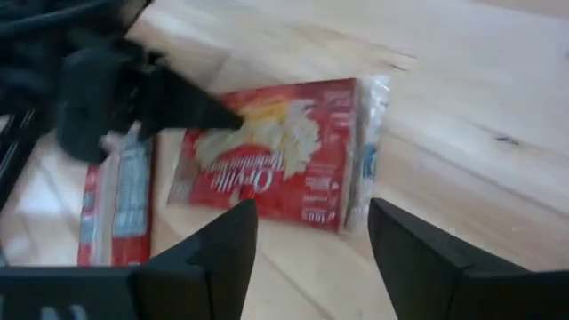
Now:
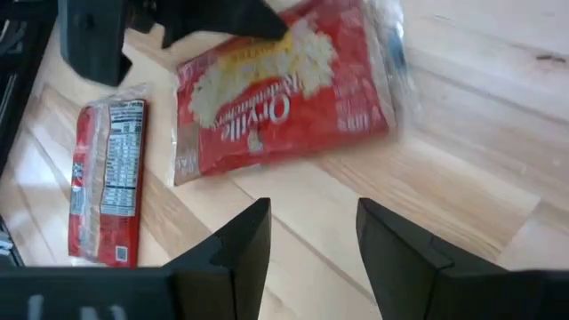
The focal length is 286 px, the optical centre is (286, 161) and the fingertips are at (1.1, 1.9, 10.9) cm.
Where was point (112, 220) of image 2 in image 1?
[124, 240]
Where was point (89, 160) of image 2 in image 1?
[101, 189]
